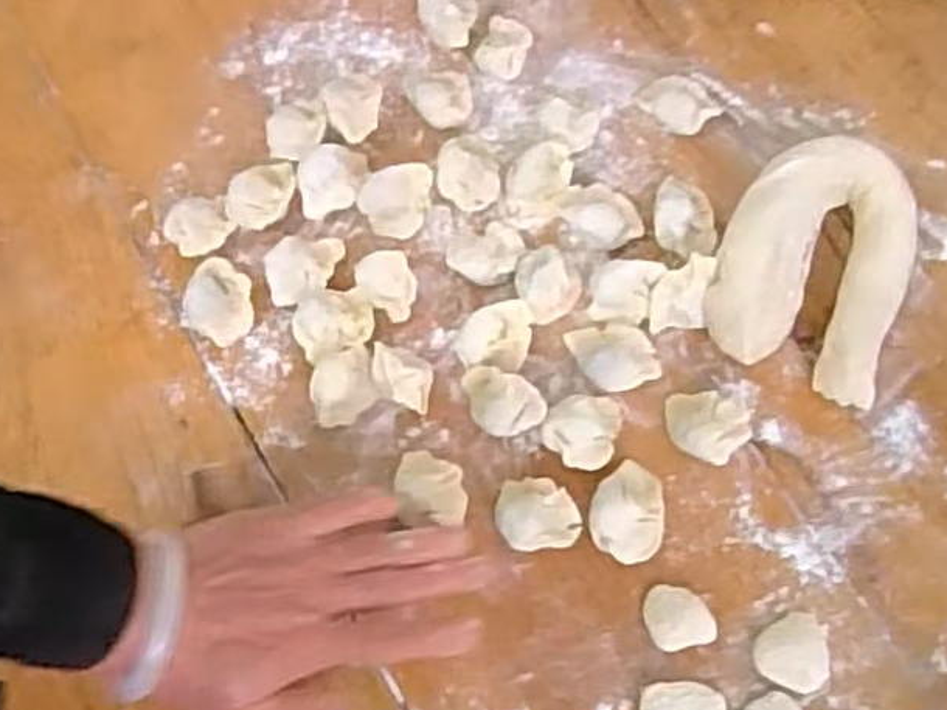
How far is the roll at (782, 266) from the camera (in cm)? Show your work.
Opposite edges: (885, 152), (811, 387)
True span ~ 13.2 cm
Span in pixels = sqrt((885 - 811)**2 + (387 - 152)**2) = 246 px
Focal length ~ 1060 px
Depth = focal length * true span / span in pixels = 1060 * 13.2 / 246 = 56.9 cm
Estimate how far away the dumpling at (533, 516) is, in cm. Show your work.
Opposite edges: (494, 519), (582, 519)
True span ~ 4.4 cm
Span in pixels = 582 - 494 = 88 px
Depth = focal length * true span / span in pixels = 1060 * 4.4 / 88 = 53.0 cm
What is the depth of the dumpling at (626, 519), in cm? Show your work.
Opposite edges: (627, 459), (627, 567)
True span ~ 5.4 cm
Span in pixels = 567 - 459 = 108 px
Depth = focal length * true span / span in pixels = 1060 * 5.4 / 108 = 53.0 cm
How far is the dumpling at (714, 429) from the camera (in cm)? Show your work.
Opposite edges: (665, 428), (753, 428)
True span ~ 4.5 cm
Span in pixels = 753 - 665 = 88 px
Depth = focal length * true span / span in pixels = 1060 * 4.5 / 88 = 54.2 cm
